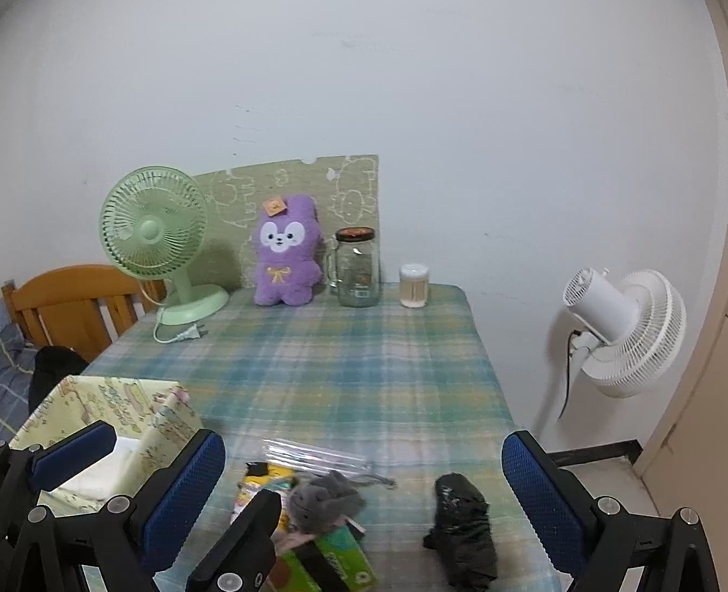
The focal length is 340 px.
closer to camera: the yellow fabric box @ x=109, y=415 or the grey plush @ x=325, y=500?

The grey plush

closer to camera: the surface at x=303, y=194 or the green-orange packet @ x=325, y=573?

The green-orange packet @ x=325, y=573

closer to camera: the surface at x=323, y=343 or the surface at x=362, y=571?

The surface at x=362, y=571

